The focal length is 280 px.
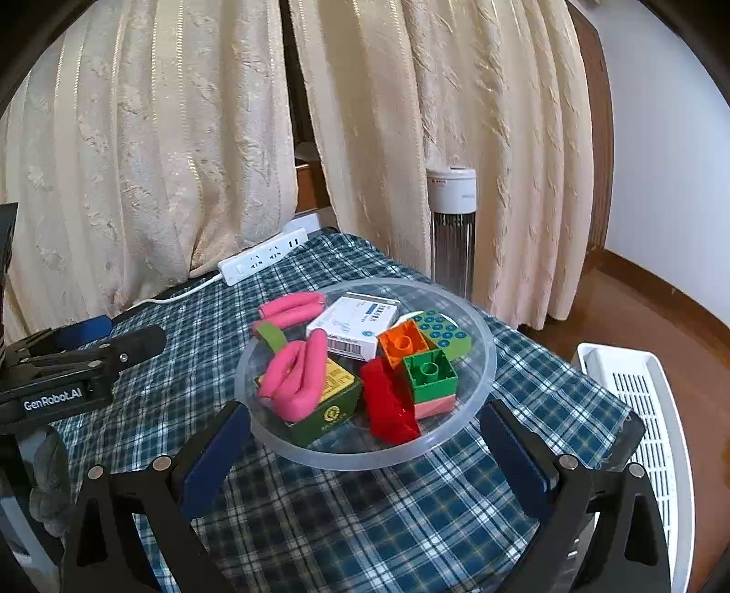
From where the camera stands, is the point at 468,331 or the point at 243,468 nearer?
the point at 243,468

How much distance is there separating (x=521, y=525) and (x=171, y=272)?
62.8 cm

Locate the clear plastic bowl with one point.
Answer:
(486, 378)

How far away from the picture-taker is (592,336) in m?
1.144

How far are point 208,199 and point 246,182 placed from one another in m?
0.140

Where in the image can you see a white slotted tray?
(638, 410)

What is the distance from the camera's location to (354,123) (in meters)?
0.482

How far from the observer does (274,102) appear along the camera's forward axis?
0.352 meters

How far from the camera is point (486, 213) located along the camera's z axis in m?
0.743

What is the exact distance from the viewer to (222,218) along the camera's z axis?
0.500 m

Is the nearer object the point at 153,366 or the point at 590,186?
the point at 153,366

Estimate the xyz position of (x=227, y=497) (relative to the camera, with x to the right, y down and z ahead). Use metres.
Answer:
(-0.105, 0.133, 0.164)

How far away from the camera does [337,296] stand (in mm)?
323

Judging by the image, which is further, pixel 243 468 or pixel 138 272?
pixel 138 272

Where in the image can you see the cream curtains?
(150, 150)

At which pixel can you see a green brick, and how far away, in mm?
(429,371), 198 mm

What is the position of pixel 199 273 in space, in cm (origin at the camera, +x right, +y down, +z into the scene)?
(-33.8, -9.6, 49.2)

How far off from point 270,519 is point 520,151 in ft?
3.406

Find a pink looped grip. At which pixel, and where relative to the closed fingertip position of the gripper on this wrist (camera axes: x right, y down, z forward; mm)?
(294,378), offset (-51, 3, 58)

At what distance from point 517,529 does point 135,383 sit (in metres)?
0.440

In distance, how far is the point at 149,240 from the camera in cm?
38.3

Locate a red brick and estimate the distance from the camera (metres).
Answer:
[390,401], 0.181 metres

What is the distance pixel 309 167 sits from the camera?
0.548 meters
